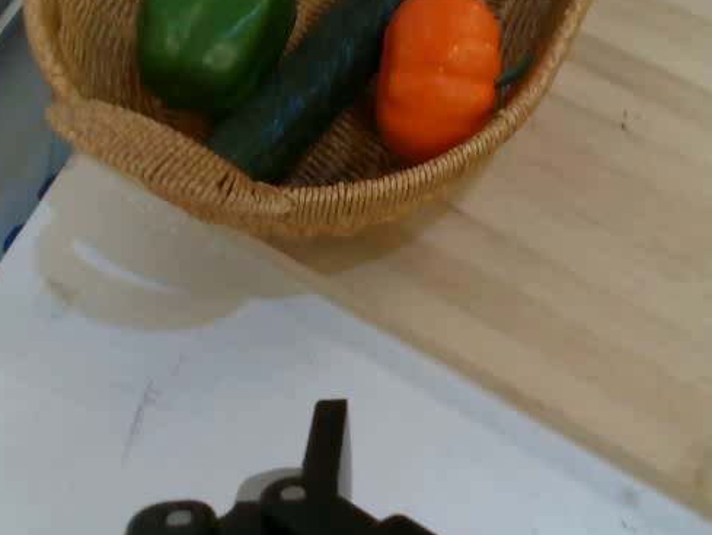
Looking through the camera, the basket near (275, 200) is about 0.376 m away.
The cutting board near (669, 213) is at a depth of 0.463 m.
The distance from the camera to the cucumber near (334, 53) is 0.446 m.
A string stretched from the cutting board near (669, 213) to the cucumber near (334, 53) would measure 0.194 m.
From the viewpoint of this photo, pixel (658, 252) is 0.452 m away.
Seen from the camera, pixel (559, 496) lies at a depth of 0.395 m.
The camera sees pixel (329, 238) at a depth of 0.454 m.
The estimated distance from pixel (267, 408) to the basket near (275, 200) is 0.102 m.
